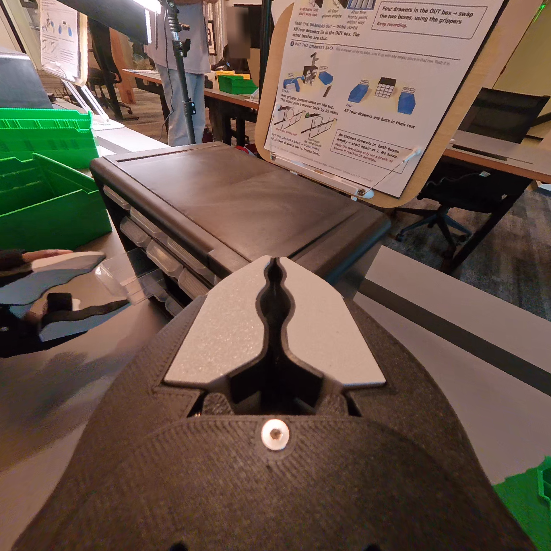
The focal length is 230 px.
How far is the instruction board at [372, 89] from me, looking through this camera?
roughly 34.4 cm
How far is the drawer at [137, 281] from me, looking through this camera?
roughly 26.8 cm
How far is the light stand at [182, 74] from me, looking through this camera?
roughly 71.7 cm
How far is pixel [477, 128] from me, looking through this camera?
roughly 173.9 cm
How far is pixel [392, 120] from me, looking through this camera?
roughly 34.3 cm
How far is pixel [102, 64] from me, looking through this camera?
roughly 325.6 cm
